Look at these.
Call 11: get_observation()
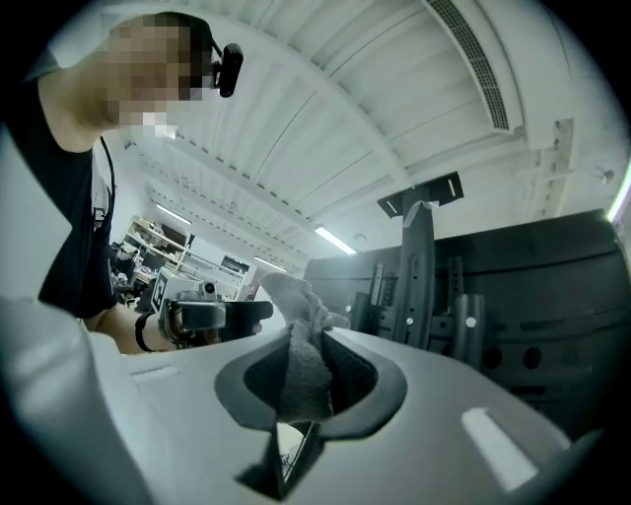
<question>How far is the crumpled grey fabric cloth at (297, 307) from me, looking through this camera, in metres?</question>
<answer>about 0.10 metres</answer>
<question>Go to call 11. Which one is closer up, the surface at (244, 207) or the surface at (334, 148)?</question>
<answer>the surface at (334, 148)</answer>
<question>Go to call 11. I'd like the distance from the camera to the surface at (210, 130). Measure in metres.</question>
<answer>about 1.32 metres</answer>
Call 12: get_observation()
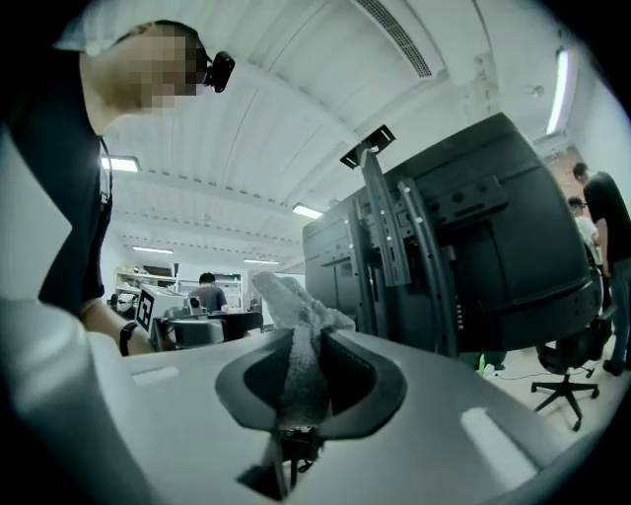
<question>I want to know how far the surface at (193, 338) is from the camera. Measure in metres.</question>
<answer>about 0.12 metres</answer>
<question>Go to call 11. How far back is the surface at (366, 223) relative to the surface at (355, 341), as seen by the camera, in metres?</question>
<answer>about 2.18 metres</answer>
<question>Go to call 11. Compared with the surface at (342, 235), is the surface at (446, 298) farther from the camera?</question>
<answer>no</answer>
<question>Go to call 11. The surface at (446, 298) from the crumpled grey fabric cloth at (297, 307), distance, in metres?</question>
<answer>about 0.34 metres</answer>
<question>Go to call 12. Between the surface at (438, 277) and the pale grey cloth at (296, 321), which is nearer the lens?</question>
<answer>the pale grey cloth at (296, 321)</answer>
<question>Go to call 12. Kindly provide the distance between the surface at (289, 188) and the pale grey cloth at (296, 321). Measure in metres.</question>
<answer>about 2.50 metres</answer>
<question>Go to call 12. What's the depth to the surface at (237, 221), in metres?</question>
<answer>about 3.07 metres</answer>
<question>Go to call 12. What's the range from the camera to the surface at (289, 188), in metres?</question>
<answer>about 2.31 metres</answer>
